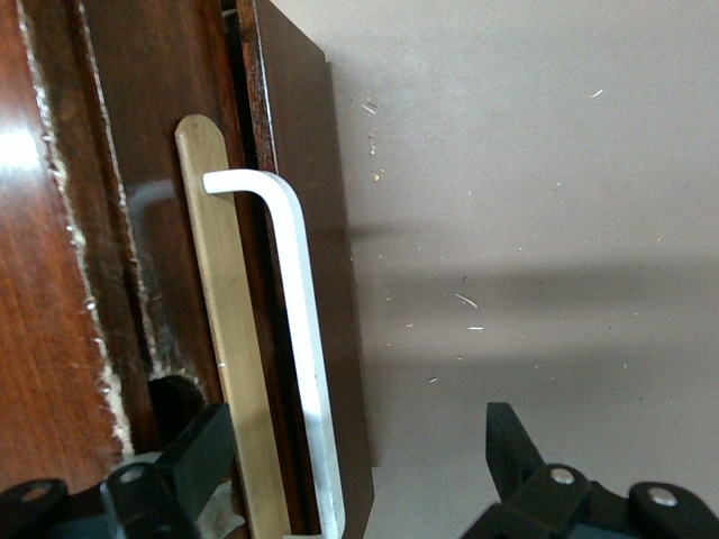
Q1. From the camera, how far is the surface at x=242, y=197 (centimeters)?
A1. About 18.1 centimetres from the camera.

Q2. Which of these two is further from the camera: the surface at x=198, y=475, the surface at x=196, y=149?
A2. The surface at x=196, y=149 is the more distant one.

Q3. how far between the surface at x=196, y=149 and the surface at x=30, y=498
In centimeters, please.
A3. Straight line: 10.9 centimetres.

Q4. what depth is the surface at x=111, y=174 at
In centimeters, please.
A4. I'd estimate 11.7 centimetres.

Q5. Estimate the distance between the camera and the surface at x=30, y=498. In centimeters, please.
A5. That's 9.9 centimetres.

Q6. distance camera the surface at x=379, y=236
In centimeters, please.
A6. 30.5 centimetres, roughly.

Q7. Could you work out the distance between the surface at x=242, y=197 and the surface at x=198, y=475 (centimeters)?
A7. My estimate is 10.6 centimetres.

Q8. Please report the distance between the lens and the surface at x=412, y=294. In centimeters, please.
A8. Maybe 30.9 centimetres.

